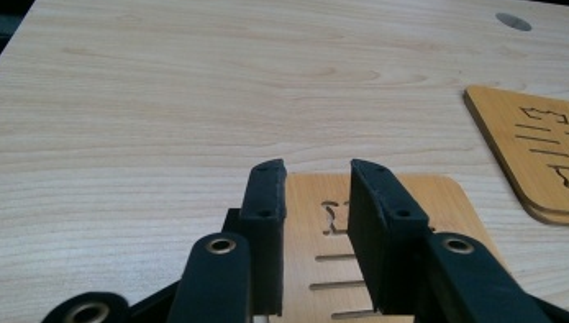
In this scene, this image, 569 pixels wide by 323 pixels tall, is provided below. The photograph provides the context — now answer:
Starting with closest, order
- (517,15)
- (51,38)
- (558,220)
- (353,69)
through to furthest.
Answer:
(558,220) < (51,38) < (353,69) < (517,15)

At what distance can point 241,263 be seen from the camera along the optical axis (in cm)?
6.5

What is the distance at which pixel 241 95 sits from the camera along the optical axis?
0.874 feet

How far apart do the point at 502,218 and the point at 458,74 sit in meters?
0.174

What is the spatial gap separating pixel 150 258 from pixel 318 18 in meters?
0.303

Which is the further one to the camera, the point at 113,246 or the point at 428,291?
the point at 113,246

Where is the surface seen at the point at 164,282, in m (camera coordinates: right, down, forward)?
(-0.055, 0.056, 0.162)

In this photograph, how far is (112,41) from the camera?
0.281m

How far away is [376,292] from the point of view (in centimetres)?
8.2

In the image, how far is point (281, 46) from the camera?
324mm

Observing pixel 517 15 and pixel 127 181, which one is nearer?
pixel 127 181

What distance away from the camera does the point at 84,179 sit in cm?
19.2

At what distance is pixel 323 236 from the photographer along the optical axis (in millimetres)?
192

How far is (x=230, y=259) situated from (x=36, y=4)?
34.0 cm

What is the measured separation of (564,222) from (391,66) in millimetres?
187

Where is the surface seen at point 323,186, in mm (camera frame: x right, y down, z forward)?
(24, 15, 218)

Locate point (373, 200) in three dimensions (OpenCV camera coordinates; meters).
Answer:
(0.021, 0.009, 0.084)

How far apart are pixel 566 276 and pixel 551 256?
1.3cm

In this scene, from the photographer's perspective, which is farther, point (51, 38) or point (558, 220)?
point (51, 38)

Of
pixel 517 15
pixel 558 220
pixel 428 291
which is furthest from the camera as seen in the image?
pixel 517 15

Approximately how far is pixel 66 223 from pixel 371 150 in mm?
192

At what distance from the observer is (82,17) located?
296 millimetres

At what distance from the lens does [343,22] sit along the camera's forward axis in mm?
382
